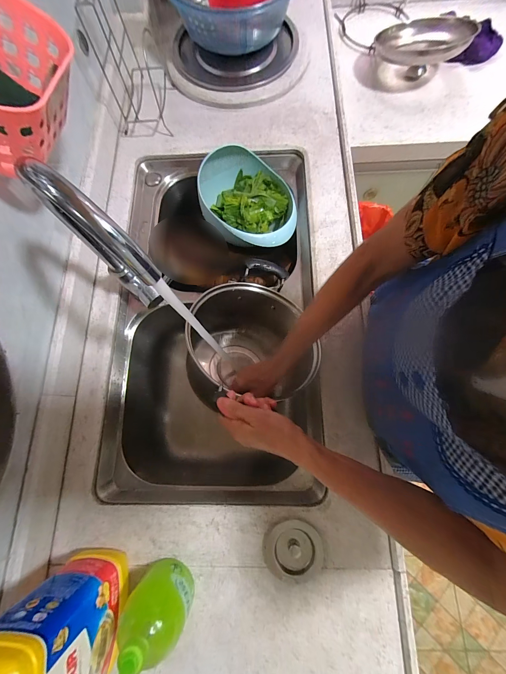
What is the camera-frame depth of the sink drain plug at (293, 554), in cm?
41.7
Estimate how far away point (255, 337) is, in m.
0.487
